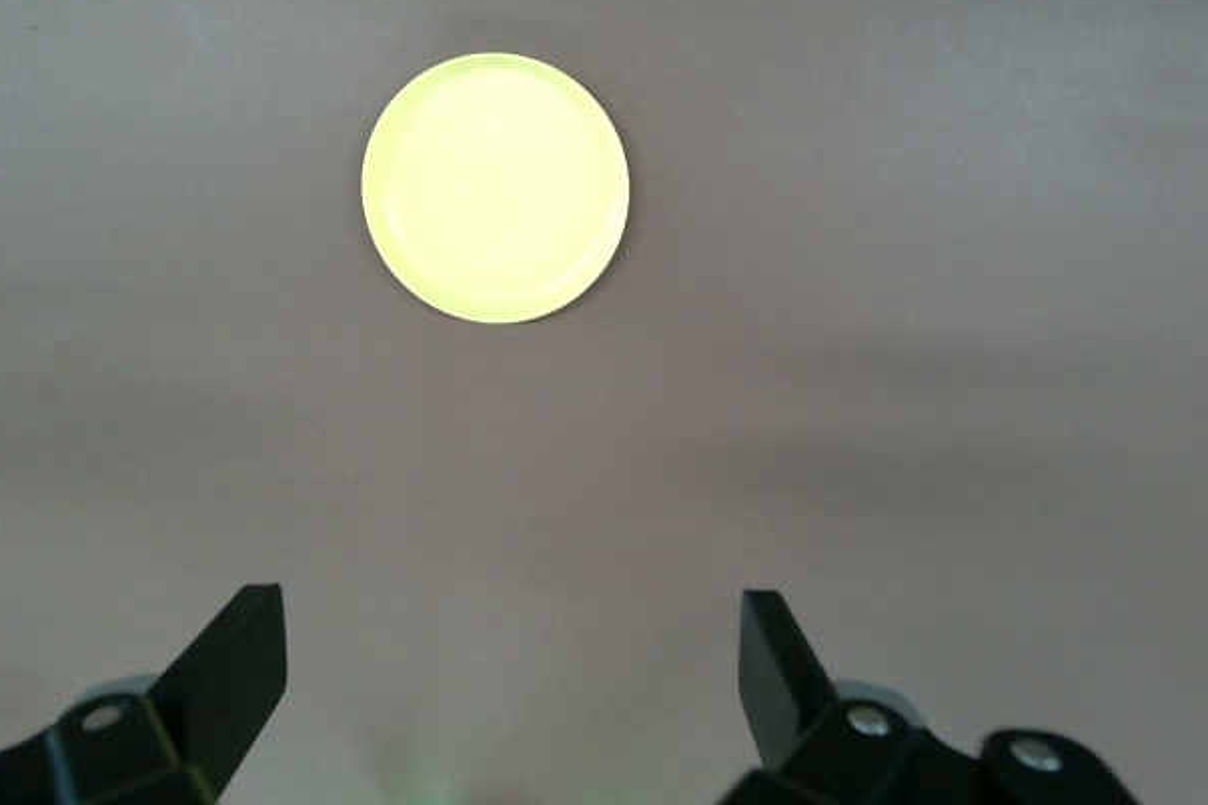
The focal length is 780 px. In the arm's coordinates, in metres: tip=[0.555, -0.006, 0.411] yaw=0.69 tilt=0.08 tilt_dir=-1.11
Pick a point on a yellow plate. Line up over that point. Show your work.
Yellow plate: at (493, 169)
Where the gripper would land: (561, 302)
Offset right in the image ≈ -0.047 m
Offset up in the image ≈ 0.094 m
Image right, in the arm's axes = (cos(yaw), sin(yaw)) = (cos(0.69), sin(0.69)) = (0.771, 0.637)
Image up, in the arm's axes = (-sin(yaw), cos(yaw)) = (-0.637, 0.771)
Move = offset right × image right + offset up × image up = -0.047 × (0.771, 0.637) + 0.094 × (-0.637, 0.771) = (-0.096, 0.043) m
Target = tip + move = (0.555, -0.006) + (-0.096, 0.043) = (0.459, 0.037) m
Distance to move = √((-0.096)² + 0.043²) = 0.105 m
Already lined up (within 0.02 m)? 0.105 ≥ 0.02, so no
